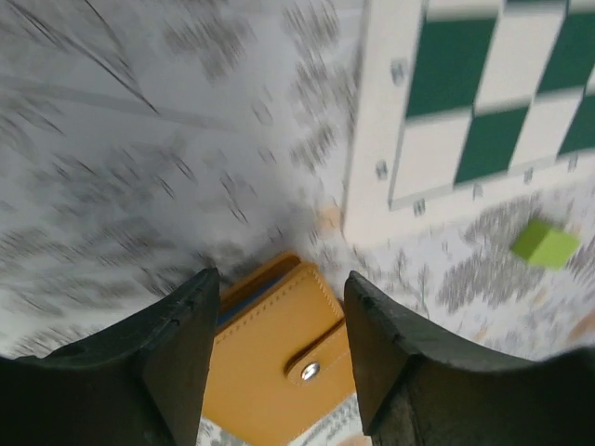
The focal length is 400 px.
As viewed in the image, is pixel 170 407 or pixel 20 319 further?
pixel 20 319

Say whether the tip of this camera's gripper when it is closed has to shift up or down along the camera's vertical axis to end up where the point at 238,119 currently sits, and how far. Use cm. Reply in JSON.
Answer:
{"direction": "up", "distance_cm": 5.2}

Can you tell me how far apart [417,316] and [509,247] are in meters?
0.18

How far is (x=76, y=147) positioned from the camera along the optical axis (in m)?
0.10

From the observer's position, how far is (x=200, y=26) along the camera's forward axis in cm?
10.3

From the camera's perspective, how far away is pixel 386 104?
14.3 centimetres

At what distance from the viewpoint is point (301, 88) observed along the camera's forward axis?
0.411 feet

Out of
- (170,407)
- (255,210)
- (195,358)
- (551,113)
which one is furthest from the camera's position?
(551,113)

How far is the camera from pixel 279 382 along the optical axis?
0.17 m

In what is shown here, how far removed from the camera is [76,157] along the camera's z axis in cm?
10.5

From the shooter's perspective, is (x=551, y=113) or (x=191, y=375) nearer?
(x=191, y=375)

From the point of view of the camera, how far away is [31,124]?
0.315 feet

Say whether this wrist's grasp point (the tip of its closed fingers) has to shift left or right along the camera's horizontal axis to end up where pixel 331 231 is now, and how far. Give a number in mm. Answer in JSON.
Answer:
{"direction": "right", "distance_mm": 21}

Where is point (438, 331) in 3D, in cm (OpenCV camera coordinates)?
(3.0, 2.3, 8.7)

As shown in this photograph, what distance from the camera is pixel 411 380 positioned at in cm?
6.7

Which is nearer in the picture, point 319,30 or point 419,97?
point 319,30

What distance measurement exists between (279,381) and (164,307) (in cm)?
9.2

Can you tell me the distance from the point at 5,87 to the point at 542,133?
216mm

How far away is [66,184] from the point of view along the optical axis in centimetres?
10.7

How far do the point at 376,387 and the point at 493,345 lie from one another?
280 millimetres

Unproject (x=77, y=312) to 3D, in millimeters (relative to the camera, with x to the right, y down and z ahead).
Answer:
(-73, 30, 130)

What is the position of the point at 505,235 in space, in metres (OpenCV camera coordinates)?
(0.121, 0.007, 0.236)

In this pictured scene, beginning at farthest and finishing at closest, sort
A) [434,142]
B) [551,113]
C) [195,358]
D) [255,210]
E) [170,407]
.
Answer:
1. [551,113]
2. [434,142]
3. [255,210]
4. [195,358]
5. [170,407]

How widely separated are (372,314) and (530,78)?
0.14 m

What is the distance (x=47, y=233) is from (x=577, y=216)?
0.991ft

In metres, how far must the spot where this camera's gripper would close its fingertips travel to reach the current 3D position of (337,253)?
0.04

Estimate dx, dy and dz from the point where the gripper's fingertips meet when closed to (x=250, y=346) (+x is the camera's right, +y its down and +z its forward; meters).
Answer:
(-0.011, 0.028, 0.007)
